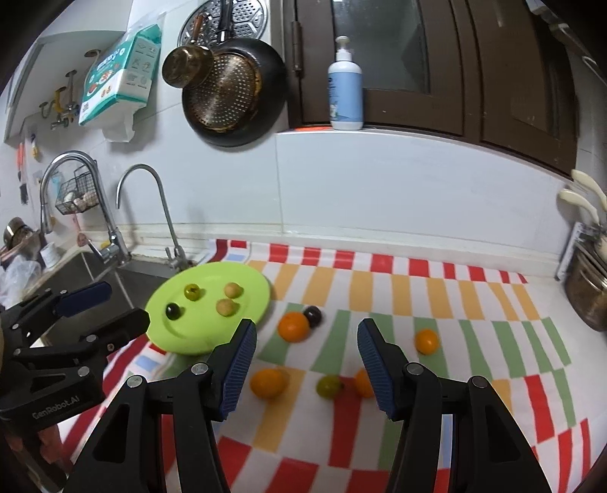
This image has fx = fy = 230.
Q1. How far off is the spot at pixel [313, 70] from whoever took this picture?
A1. Roughly 352 mm.

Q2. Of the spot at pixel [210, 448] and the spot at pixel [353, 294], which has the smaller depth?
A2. The spot at pixel [210, 448].

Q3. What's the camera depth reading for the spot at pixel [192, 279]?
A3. Roughly 408 mm.

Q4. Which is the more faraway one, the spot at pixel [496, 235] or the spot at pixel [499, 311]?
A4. The spot at pixel [496, 235].

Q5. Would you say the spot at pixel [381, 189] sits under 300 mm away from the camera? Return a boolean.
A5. False

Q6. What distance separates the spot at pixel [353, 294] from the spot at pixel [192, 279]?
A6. Roughly 297 mm.

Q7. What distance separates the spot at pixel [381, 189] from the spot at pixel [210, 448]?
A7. Roughly 427 mm.

